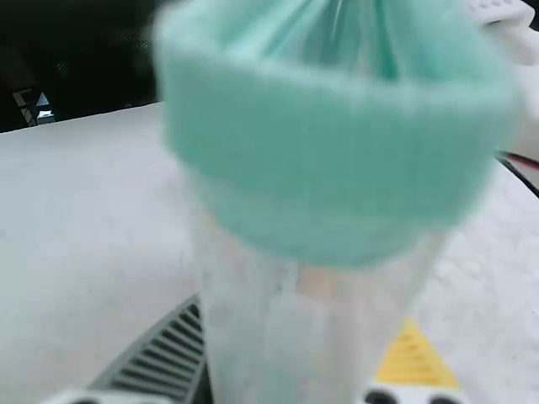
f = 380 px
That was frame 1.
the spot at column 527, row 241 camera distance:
29.0 centimeters
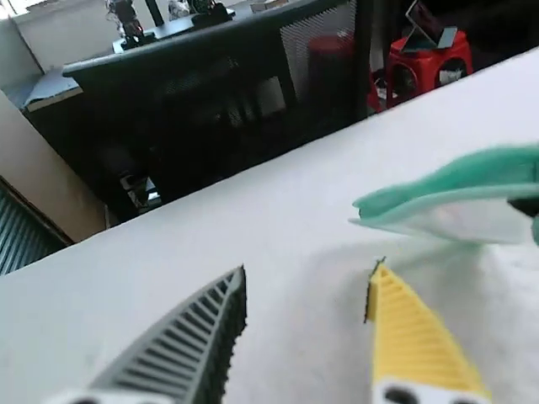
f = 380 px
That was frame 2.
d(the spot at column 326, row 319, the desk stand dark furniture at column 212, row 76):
37.8 centimeters
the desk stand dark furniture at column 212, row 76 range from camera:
53.7 centimeters
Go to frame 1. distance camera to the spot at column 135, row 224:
31.1 centimeters
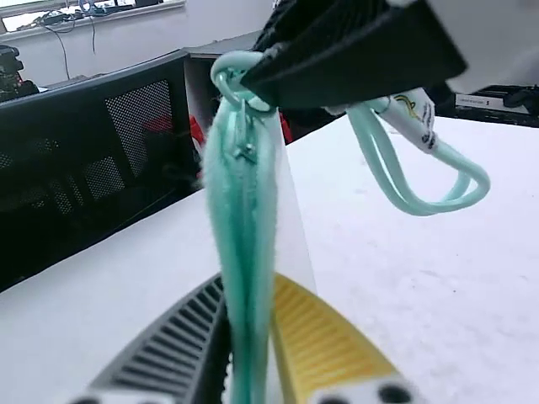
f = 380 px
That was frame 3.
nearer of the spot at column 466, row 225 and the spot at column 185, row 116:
The spot at column 466, row 225
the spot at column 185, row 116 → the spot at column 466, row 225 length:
45.5 centimeters
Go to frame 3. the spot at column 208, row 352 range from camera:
9.5 centimeters
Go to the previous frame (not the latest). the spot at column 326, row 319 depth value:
31.1 centimeters
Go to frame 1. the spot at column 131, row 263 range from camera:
28.2 centimeters
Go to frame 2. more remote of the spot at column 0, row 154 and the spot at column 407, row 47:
The spot at column 407, row 47
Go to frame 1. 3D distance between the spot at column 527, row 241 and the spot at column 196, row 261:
25.1 centimeters
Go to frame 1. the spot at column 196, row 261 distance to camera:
28.0 centimeters
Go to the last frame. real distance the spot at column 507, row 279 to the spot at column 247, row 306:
29.1 centimeters
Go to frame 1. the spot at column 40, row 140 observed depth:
39.9 centimeters
